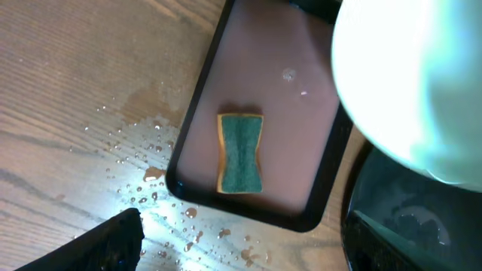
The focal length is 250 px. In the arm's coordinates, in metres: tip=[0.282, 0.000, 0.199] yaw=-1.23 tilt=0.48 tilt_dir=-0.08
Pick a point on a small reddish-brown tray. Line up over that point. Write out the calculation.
Small reddish-brown tray: at (256, 83)
Spot straight below the gripper: (207, 160)
Gap right in the picture ≈ 0.059 m
Gap up in the picture ≈ 0.096 m
Picture right, in the arm's axes = (cos(yaw), sin(yaw)) = (cos(-1.23), sin(-1.23)) = (0.334, -0.942)
Picture up, in the arm's axes = (-sin(yaw), cos(yaw)) = (0.942, 0.334)
Move = gap right · picture right + gap up · picture up = 0.059 · (0.334, -0.942) + 0.096 · (0.942, 0.334) = (0.110, -0.024) m
Target = tip + move = (0.282, 0.000) + (0.110, -0.024) = (0.392, -0.024) m
Distance to move = √(0.110² + (-0.024)²) = 0.113 m
Already lined up (within 0.02 m)? 0.113 ≥ 0.02, so no
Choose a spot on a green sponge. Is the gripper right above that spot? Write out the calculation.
Green sponge: at (240, 153)
Spot straight below the gripper: (207, 160)
Gap right in the picture ≈ 0.036 m
Gap up in the picture ≈ 0.011 m
Picture right, in the arm's axes = (cos(yaw), sin(yaw)) = (cos(-1.23), sin(-1.23)) = (0.334, -0.942)
Picture up, in the arm's axes = (-sin(yaw), cos(yaw)) = (0.942, 0.334)
Move = gap right · picture right + gap up · picture up = 0.036 · (0.334, -0.942) + 0.011 · (0.942, 0.334) = (0.022, -0.030) m
Target = tip + move = (0.282, 0.000) + (0.022, -0.030) = (0.304, -0.030) m
Distance to move = √(0.022² + (-0.030)²) = 0.037 m
Lined up (within 0.02 m)? 0.037 ≥ 0.02, so no
